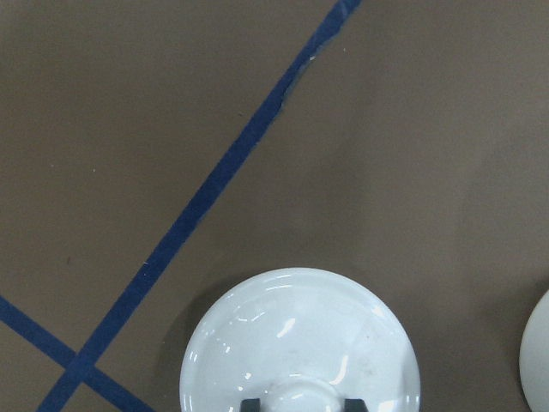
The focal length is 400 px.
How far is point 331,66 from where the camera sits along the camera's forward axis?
0.612 feet

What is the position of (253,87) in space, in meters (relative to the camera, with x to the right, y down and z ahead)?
(-0.010, -0.056, 0.187)

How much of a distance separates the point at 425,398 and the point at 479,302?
53mm

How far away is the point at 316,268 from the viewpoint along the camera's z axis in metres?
0.19

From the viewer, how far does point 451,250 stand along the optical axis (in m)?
0.19

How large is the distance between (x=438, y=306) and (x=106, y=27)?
20.5cm

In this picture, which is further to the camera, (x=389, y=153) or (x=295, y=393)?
(x=389, y=153)

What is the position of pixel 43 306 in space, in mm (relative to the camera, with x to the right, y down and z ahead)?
(-111, 47, 190)

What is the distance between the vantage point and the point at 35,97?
18.8cm

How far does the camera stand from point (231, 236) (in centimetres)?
18.9

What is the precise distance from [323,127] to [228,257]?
7.6 centimetres

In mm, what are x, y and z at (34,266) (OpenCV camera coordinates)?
(-114, 28, 190)

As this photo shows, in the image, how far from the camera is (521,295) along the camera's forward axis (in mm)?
189

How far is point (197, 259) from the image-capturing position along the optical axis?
0.620 feet

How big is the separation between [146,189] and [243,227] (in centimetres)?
4.9

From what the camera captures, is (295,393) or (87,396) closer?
(295,393)

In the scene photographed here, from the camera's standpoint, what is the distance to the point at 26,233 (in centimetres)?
19.0

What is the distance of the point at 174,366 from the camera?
0.19 m

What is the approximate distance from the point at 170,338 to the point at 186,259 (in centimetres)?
3.9

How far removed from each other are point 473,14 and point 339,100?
7.4 centimetres
